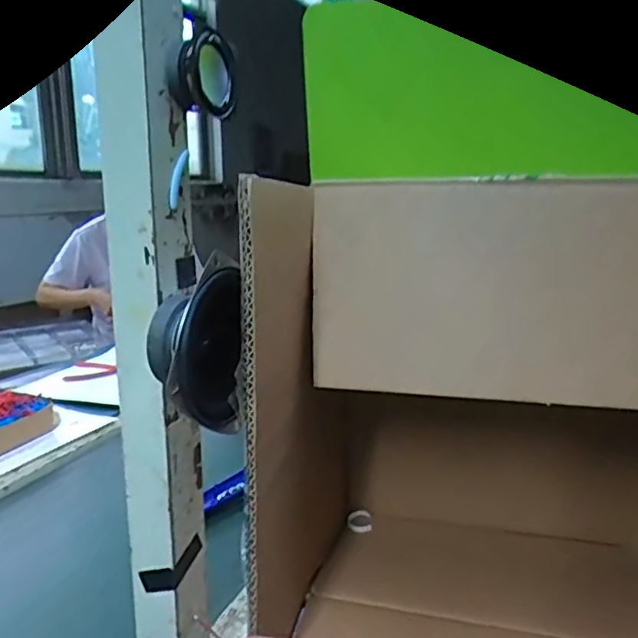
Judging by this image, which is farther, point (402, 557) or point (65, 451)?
point (65, 451)

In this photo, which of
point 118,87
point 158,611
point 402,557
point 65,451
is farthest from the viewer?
point 65,451

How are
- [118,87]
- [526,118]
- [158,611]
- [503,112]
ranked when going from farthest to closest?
[158,611]
[118,87]
[503,112]
[526,118]

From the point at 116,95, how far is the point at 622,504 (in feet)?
1.898

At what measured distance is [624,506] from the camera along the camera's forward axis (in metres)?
0.594

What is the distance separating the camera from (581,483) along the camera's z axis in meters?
0.585

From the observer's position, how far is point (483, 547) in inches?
27.75

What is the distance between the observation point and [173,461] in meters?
0.414

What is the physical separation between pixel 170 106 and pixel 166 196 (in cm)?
5.7

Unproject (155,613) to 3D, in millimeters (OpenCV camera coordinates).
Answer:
(-121, 218, 441)

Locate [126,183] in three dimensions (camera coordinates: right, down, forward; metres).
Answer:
(-0.121, -0.085, 0.376)

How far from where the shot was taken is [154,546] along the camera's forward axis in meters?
0.430

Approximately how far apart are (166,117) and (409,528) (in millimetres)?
551

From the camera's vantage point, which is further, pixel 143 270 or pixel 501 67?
pixel 143 270

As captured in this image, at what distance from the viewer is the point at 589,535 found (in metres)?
0.655

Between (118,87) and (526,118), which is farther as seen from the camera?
(118,87)

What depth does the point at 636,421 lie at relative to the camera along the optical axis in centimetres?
45.0

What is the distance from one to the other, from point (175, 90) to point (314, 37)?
0.274 m

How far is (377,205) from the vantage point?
494 millimetres

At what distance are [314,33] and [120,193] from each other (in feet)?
1.054

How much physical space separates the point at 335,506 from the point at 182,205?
428 mm

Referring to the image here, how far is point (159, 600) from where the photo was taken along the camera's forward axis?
1.435ft

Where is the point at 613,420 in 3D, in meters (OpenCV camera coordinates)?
(0.226, 0.078, 0.460)
